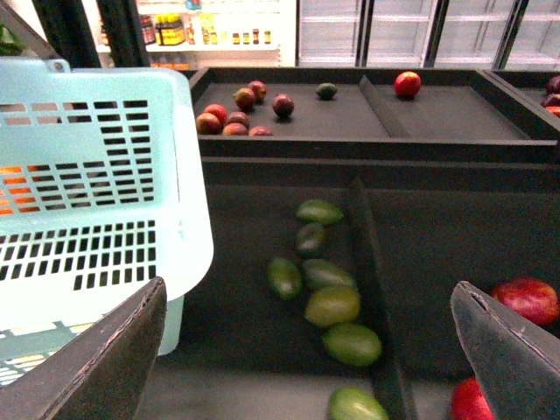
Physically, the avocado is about 7.9 cm in length.
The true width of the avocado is 5.5 cm.
